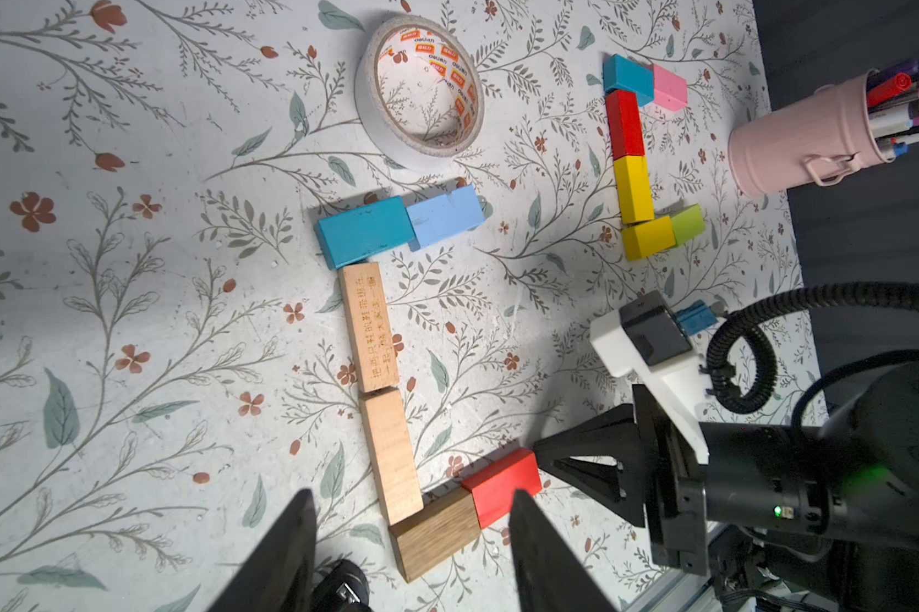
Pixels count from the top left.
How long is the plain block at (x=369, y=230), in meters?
Looks like 0.060 m.

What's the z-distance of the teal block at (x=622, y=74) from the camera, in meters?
It's about 0.359 m away.

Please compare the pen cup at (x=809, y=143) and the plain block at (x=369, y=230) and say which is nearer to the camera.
The plain block, it seems.

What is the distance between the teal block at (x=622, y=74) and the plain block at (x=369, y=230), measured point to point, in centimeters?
They're about 31.0 cm apart.

